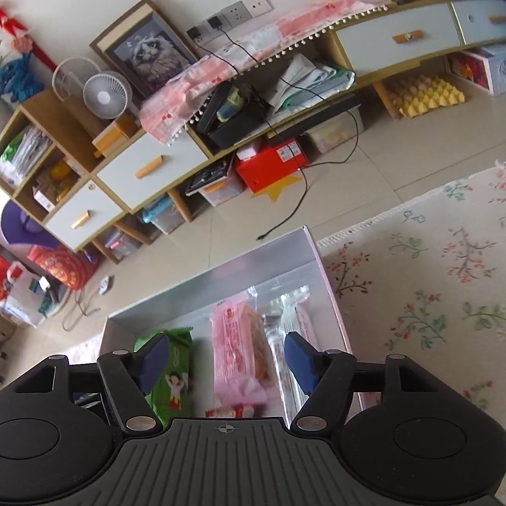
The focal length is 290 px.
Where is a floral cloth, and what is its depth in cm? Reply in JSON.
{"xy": [435, 280], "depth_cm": 18.5}
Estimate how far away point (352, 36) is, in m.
0.572
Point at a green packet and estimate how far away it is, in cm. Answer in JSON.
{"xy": [169, 399], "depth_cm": 22.0}
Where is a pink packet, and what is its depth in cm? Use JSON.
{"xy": [236, 325], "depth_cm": 23.7}
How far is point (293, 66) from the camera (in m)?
0.713
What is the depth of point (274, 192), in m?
0.933
